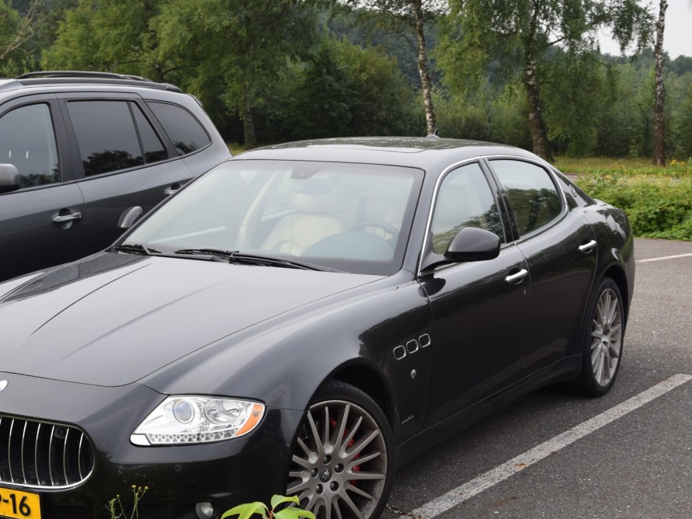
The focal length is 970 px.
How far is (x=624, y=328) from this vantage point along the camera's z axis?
6.53m

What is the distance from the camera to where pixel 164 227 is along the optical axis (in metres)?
5.11

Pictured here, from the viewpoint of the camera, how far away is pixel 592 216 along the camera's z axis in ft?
20.5

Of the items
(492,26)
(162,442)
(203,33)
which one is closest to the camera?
(162,442)

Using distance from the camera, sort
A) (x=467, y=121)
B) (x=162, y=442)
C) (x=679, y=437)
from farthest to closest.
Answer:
(x=467, y=121) > (x=679, y=437) > (x=162, y=442)

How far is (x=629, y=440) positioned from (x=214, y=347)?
2782mm

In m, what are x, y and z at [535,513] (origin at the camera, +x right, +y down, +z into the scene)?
(0.83, 1.11, 4.29)

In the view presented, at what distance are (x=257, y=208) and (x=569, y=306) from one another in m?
1.95

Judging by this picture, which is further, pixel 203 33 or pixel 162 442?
pixel 203 33

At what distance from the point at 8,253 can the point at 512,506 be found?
126 inches

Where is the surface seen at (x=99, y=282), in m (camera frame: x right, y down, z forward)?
(-1.12, 0.10, 4.39)

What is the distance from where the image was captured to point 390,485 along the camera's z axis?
3.93 meters

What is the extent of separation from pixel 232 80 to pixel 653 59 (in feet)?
68.8

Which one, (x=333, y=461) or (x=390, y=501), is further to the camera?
(x=390, y=501)

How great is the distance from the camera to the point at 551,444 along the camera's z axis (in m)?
5.26

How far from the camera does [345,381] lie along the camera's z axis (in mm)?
3906

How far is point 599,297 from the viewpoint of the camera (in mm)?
6094

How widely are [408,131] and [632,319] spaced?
62.8m

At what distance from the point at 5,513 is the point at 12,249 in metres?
2.59

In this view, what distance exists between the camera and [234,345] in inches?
141

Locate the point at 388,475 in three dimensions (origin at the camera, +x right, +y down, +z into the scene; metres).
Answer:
(0.17, 0.87, 3.92)

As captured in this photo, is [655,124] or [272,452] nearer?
[272,452]

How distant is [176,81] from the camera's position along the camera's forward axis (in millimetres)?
53462
